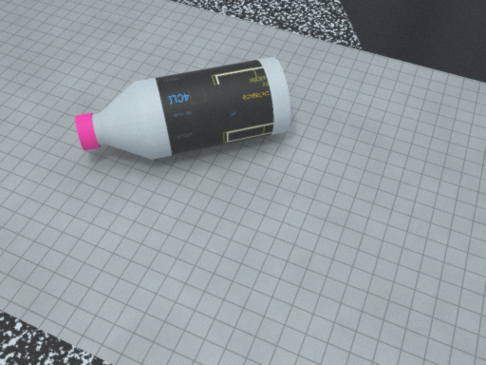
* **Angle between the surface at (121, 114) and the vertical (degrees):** 51°
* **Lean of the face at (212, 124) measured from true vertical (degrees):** 21°
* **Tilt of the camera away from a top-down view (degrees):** 36°
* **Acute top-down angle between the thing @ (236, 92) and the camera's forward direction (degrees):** 75°
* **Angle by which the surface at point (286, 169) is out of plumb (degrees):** 90°
